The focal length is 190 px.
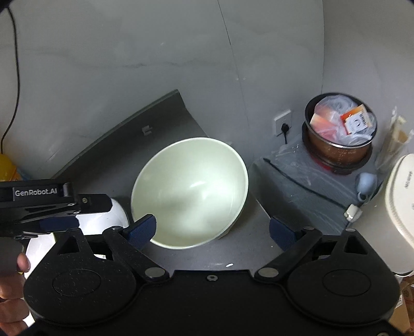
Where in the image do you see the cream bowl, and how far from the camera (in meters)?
(189,191), 0.285 meters

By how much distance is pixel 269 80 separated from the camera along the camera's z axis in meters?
0.501

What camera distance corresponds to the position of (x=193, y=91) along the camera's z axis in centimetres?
42.9

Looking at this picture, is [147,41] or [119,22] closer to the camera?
[119,22]

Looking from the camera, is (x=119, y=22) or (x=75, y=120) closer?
(x=119, y=22)

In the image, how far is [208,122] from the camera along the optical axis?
0.515 meters

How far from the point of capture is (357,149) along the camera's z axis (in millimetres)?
379

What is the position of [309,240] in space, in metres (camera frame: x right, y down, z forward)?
(0.043, 0.032, 0.074)

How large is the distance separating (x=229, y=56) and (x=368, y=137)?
0.389m

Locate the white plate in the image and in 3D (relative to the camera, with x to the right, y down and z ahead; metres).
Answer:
(108, 219), at (-0.182, 0.087, 0.294)

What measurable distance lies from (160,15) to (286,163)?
19.82 inches

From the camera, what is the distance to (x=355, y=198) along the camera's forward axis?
417 mm

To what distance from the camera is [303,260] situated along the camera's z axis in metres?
0.062

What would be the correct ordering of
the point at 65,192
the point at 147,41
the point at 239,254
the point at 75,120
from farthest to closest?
1. the point at 75,120
2. the point at 147,41
3. the point at 239,254
4. the point at 65,192

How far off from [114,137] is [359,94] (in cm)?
73.9

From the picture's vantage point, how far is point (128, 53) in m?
0.298

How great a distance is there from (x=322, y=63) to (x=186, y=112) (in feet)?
1.754

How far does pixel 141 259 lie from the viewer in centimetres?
6.2

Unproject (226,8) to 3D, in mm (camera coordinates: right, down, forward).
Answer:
(29, -352, 306)
